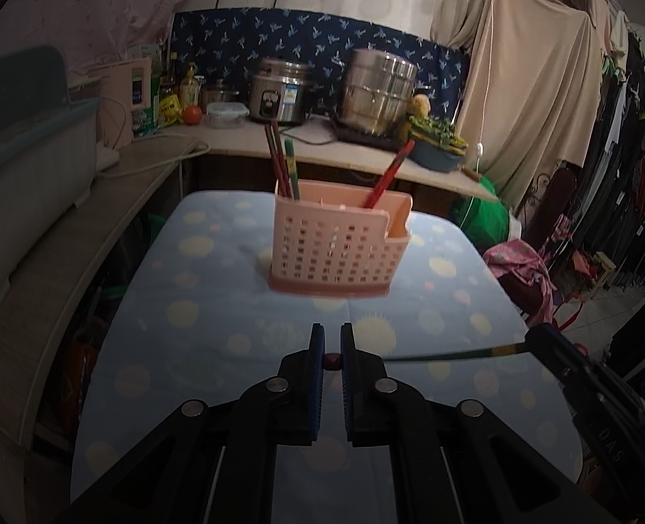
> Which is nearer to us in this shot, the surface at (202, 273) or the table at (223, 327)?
the table at (223, 327)
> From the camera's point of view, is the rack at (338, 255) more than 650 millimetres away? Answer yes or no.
no
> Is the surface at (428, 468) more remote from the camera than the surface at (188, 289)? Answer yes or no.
no
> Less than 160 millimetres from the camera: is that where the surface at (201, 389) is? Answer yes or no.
no
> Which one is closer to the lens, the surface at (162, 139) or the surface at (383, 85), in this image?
the surface at (162, 139)
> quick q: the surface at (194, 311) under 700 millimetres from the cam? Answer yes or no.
yes
